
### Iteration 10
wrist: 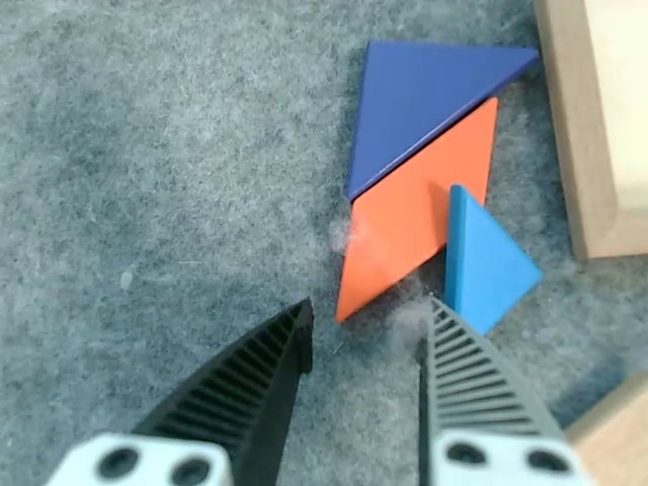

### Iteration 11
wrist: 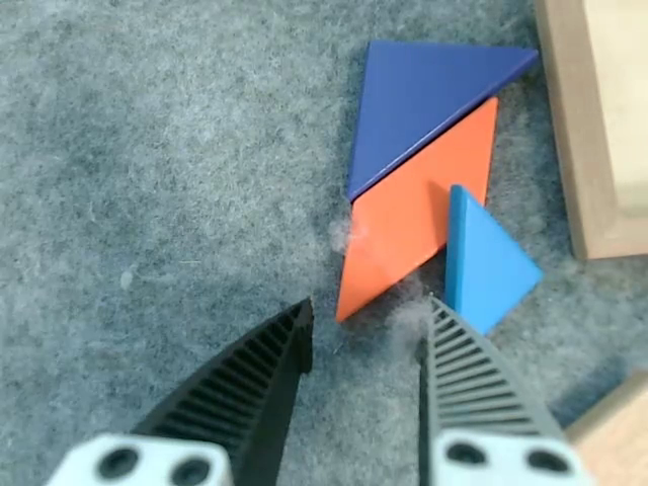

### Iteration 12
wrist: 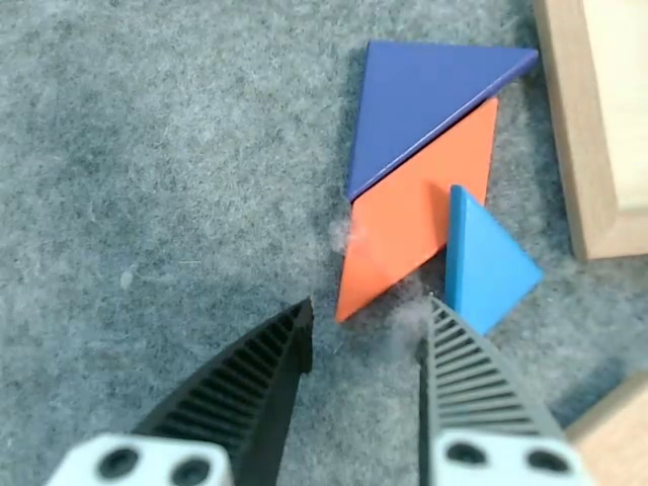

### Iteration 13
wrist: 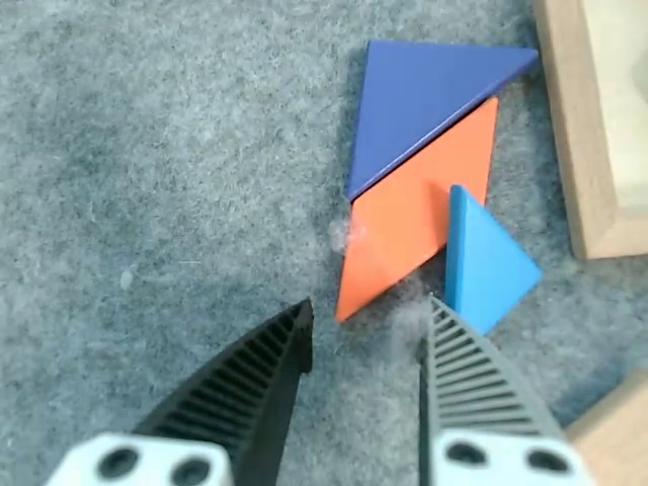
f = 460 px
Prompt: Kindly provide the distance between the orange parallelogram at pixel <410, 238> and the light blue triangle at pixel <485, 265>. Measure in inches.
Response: Approx. 0.8 inches

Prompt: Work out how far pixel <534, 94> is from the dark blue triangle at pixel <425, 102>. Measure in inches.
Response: Approx. 1.3 inches

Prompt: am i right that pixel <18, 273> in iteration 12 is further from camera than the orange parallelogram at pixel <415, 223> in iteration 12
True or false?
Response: True

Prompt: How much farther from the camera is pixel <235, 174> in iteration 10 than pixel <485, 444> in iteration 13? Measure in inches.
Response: 2.9 inches

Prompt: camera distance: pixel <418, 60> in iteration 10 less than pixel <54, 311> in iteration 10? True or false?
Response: True

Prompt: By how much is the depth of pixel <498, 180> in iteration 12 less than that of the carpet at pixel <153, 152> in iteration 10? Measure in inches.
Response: 0.8 inches

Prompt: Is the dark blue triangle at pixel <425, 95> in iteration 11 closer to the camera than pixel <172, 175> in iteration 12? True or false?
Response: True

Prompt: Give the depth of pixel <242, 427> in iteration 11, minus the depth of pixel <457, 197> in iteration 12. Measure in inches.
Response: -1.0 inches

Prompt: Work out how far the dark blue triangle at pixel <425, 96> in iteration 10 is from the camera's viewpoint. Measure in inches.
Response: Approx. 5.0 inches

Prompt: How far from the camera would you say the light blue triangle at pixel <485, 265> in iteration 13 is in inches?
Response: Approx. 4.5 inches

